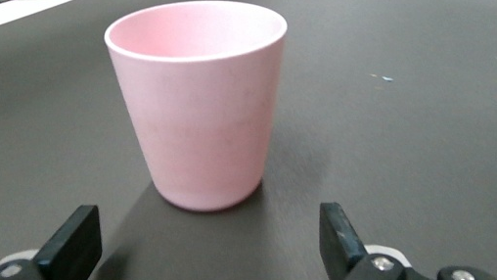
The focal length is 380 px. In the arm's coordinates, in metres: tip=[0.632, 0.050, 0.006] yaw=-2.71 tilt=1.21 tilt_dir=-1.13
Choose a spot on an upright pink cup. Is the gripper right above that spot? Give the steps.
Upright pink cup: pixel (198, 103)
Where the gripper would land: (212, 229)
Gap right in the picture ≈ 0.000 m
Gap up in the picture ≈ 0.000 m
Picture right, in the arm's axes = (cos(yaw), sin(yaw)) = (cos(-2.71), sin(-2.71)) = (-0.908, -0.418)
Picture up, in the arm's axes = (-sin(yaw), cos(yaw)) = (0.418, -0.908)
Move = gap right * picture right + gap up * picture up = 0.000 * (-0.908, -0.418) + 0.000 * (0.418, -0.908) = (0.000, 0.000) m
New position = tip + move = (0.632, 0.050) + (0.000, 0.000) = (0.632, 0.050) m
Distance to move = sqrt(0.000^2 + 0.000^2) = 0.000 m
Lined up (within 0.02 m)? 0.000 < 0.02, so yes
